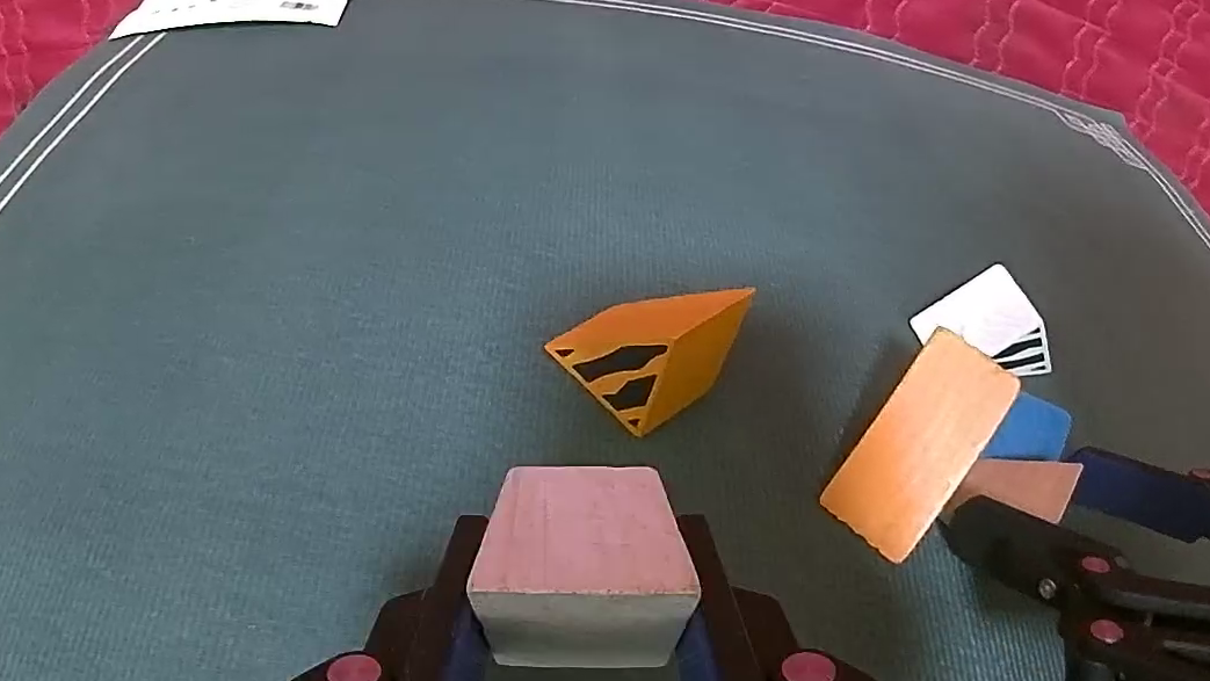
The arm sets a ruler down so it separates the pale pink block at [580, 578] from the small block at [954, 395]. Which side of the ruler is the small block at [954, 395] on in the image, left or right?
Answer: Right
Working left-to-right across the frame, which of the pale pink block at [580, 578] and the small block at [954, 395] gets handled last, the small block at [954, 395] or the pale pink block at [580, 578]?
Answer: The small block
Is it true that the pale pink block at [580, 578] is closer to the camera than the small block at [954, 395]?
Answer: Yes
